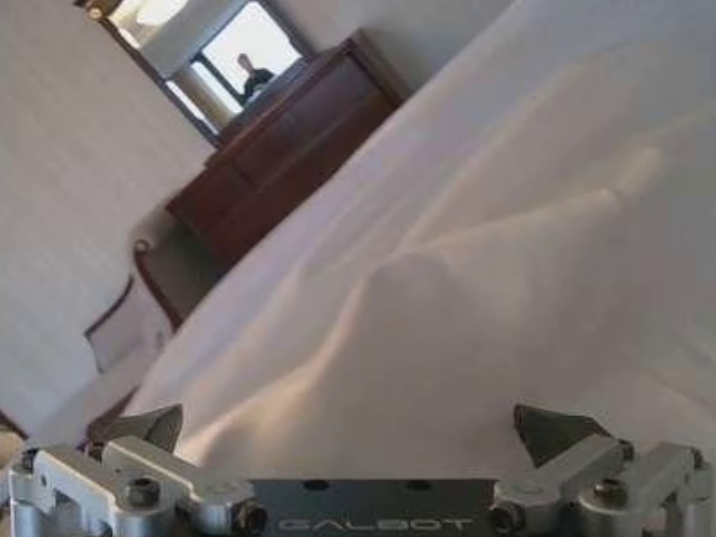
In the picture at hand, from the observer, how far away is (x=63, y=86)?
11.351ft

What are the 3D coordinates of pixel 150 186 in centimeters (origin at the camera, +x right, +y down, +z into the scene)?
(-109.9, -43.6, 364.5)

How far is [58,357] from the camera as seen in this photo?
4.104 m

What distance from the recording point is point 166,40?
3319 mm

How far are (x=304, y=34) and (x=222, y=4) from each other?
1.350 feet

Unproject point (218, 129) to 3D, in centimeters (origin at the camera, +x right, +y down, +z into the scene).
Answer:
(-70.1, -70.0, 347.0)

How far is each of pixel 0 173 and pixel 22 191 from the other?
14.5 cm

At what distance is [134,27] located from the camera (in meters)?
3.299

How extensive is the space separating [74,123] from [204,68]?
2.540ft

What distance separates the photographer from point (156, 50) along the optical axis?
10.956 feet

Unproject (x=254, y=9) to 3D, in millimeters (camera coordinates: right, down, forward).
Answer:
(-489, -1219, 3246)

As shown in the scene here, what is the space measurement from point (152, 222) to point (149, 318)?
593 mm

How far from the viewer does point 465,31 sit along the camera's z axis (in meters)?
3.225

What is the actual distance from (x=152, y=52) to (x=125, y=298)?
1335 millimetres

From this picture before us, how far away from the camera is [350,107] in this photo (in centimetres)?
296.9

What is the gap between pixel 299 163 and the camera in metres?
3.079

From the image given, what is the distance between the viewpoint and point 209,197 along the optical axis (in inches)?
124.64

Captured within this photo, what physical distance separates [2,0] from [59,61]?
15.17 inches
